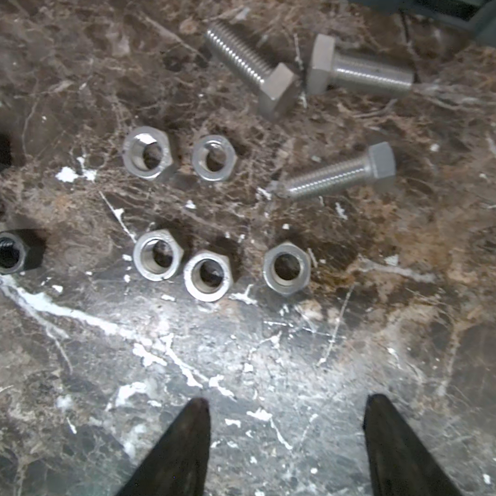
**If this photo were printed on thin paper and viewed from the back against a light, which side would the black nut @ (x=16, y=247) be on, left or right?
(1) left
(2) right**
(2)

**Would a coin placed midway between the silver nut @ (x=287, y=278) and the black nut @ (x=16, y=247) be on the left of the black nut @ (x=16, y=247) in the photo?
(1) yes
(2) no**
(2)

